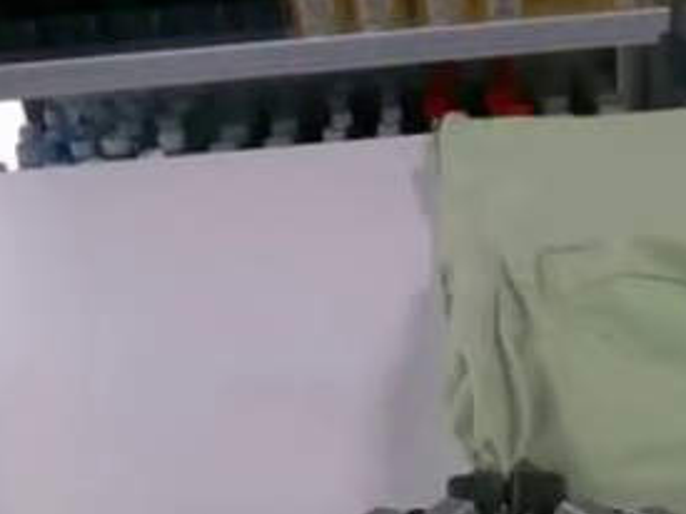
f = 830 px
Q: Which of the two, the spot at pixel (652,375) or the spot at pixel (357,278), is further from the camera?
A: the spot at pixel (357,278)
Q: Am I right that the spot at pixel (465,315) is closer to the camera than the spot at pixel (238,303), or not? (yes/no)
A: yes
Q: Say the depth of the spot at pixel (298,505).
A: 9.4 inches
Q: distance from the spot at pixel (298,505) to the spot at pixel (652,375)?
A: 4.8 inches
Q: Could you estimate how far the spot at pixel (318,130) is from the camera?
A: 45.4 inches
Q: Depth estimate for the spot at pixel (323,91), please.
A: 48.0 inches
